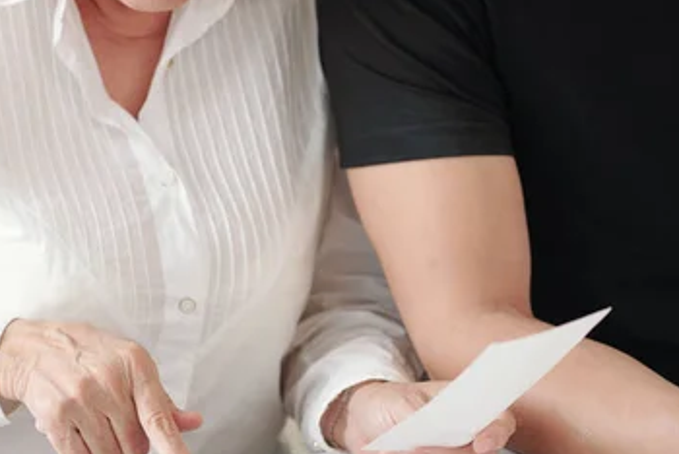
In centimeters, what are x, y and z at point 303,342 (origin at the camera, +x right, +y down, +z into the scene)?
(-4, 12, 174)

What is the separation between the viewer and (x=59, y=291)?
62.2 inches

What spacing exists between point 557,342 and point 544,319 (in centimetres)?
60

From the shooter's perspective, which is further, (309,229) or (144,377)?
(309,229)

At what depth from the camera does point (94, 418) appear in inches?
52.9

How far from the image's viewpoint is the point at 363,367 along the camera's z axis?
1.60 metres

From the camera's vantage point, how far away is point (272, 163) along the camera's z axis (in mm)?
1702

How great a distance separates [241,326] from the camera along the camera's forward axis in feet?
5.51

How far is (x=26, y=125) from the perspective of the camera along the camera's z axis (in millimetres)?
1597

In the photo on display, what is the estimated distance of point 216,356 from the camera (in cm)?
169

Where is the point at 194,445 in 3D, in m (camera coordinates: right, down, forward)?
(-0.15, 0.22, 1.73)

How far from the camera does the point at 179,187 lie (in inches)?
64.6

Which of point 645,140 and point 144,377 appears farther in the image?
point 645,140

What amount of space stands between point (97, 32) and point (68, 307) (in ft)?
0.90

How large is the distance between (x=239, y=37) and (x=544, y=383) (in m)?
0.49

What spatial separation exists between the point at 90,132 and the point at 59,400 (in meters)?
0.36

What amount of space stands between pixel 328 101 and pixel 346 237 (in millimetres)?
145

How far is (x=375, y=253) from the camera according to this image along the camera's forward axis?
69.4 inches

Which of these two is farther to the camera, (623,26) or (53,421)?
(623,26)

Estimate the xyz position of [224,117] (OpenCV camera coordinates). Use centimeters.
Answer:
(-12, -11, 170)

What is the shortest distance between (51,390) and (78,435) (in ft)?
0.14
